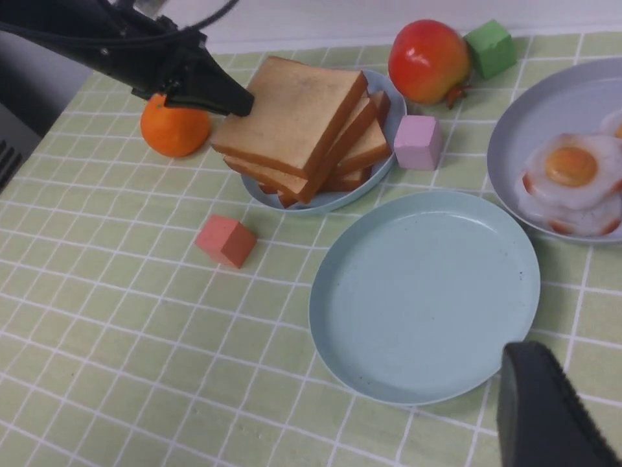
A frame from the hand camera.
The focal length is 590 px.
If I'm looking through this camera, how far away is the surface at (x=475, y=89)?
approx. 0.581 metres

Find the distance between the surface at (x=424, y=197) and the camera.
approx. 0.513 metres

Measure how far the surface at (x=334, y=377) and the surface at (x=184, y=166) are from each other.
approx. 0.368 metres

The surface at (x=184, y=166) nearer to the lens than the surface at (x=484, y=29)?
no

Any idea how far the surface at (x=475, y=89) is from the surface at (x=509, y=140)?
approx. 0.088 metres

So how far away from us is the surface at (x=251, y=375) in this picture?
approx. 0.513 metres

